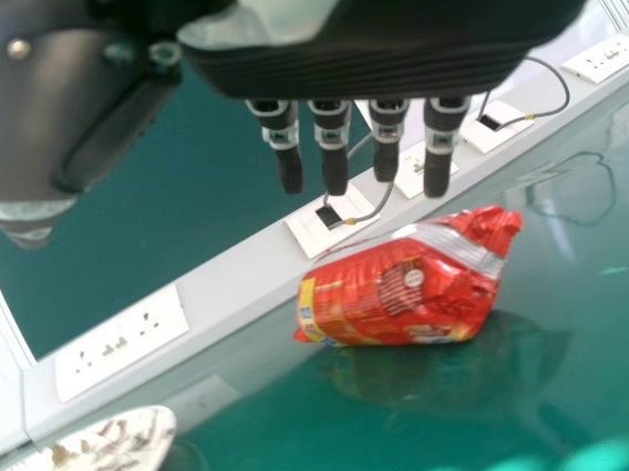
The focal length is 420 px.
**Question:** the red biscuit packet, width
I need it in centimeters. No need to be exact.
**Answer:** approx. 5 cm

